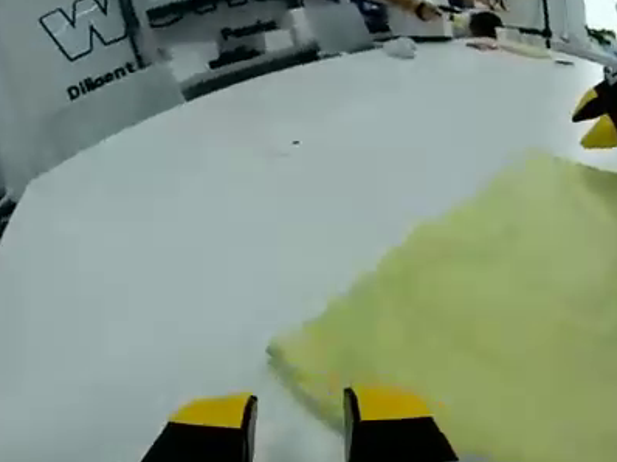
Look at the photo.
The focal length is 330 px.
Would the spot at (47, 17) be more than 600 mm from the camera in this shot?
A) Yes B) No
A

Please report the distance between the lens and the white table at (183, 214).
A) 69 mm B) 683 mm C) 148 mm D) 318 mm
D

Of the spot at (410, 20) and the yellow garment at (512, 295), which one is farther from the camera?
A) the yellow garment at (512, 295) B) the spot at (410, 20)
B

